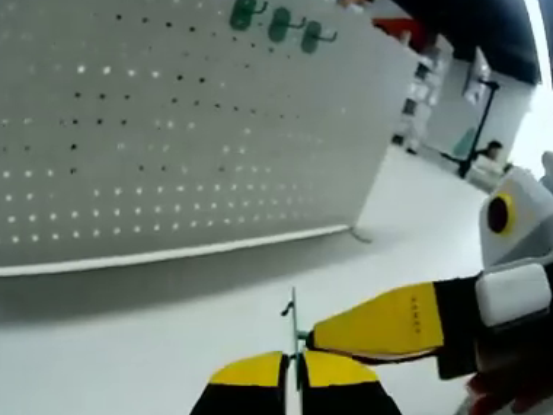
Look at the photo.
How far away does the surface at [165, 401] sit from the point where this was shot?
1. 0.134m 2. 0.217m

2

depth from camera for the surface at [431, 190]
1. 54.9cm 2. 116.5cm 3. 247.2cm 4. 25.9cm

2

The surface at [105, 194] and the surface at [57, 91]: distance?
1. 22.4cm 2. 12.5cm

2

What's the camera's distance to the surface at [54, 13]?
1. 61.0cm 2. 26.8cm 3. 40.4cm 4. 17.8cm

4

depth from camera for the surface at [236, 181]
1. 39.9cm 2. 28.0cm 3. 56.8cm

1

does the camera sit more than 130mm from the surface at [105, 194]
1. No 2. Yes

2

